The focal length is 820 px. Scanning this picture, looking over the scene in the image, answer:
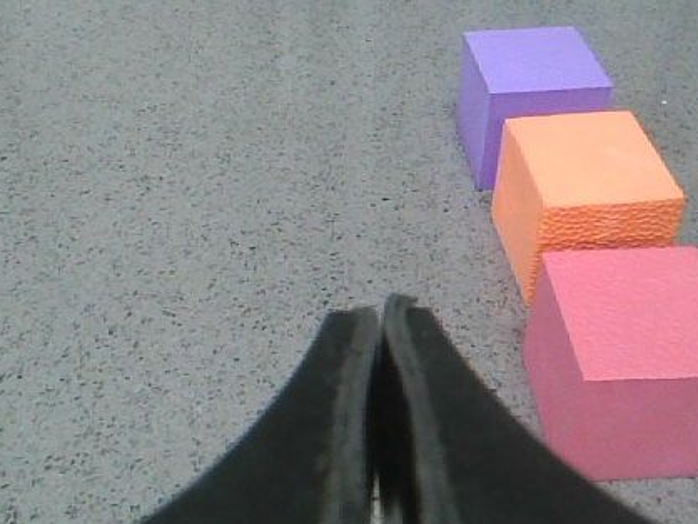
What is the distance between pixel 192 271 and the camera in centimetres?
38.0

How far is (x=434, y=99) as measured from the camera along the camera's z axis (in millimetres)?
481

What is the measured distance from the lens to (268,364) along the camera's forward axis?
34.2cm

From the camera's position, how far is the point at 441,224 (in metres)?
0.40

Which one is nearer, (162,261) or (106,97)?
(162,261)

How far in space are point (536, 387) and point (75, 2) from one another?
1.409 feet

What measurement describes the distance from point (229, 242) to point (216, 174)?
0.05 metres

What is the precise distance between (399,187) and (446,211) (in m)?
0.03

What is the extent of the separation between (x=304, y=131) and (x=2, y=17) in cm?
24.8

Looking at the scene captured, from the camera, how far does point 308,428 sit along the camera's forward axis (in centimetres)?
8.6

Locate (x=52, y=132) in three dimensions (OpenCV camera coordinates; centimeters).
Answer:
(-16.5, -7.2, 45.8)

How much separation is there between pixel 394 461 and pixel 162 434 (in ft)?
0.78

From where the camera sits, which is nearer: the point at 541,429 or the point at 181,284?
the point at 541,429

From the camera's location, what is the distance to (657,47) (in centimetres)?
52.3

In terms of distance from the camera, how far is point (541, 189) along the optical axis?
327 millimetres

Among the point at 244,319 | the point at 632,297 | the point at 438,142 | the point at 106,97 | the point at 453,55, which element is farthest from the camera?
the point at 453,55

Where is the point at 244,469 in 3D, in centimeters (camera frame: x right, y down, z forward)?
(-0.9, 1.9, 7.8)

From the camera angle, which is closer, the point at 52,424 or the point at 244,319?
the point at 52,424

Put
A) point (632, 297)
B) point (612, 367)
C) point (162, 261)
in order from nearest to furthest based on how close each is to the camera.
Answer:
point (612, 367)
point (632, 297)
point (162, 261)

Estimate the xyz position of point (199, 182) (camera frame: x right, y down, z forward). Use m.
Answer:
(-0.077, -0.041, 0.425)

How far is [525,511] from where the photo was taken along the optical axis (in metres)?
0.07

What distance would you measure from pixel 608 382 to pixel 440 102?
0.26 meters

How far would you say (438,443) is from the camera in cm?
8.2
